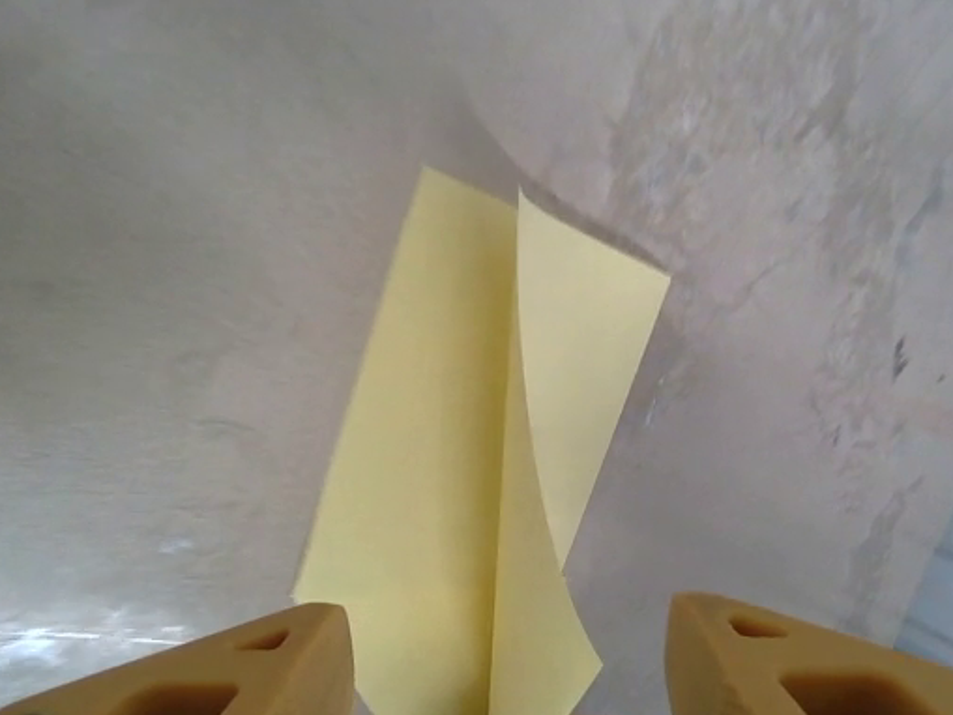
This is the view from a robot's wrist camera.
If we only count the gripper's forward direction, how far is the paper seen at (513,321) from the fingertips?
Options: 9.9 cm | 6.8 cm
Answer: 9.9 cm
